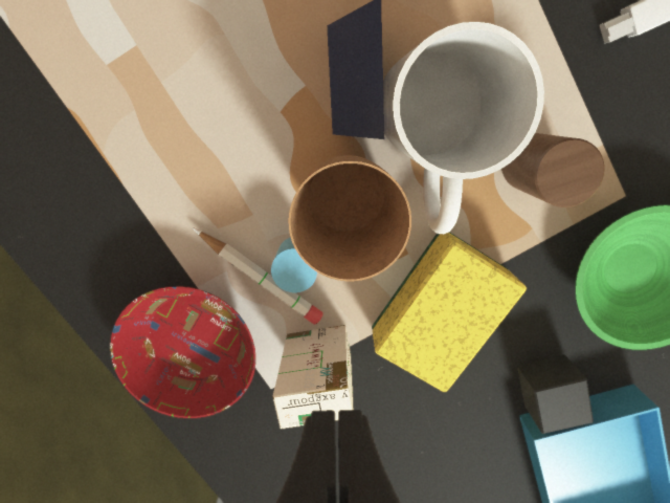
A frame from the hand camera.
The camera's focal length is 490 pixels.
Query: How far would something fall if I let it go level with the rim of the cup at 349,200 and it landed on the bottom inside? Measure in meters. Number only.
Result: 0.085
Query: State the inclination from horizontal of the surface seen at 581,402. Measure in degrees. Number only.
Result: 0
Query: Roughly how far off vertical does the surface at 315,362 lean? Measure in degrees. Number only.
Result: 0
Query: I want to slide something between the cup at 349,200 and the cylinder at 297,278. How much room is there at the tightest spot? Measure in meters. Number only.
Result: 0.013
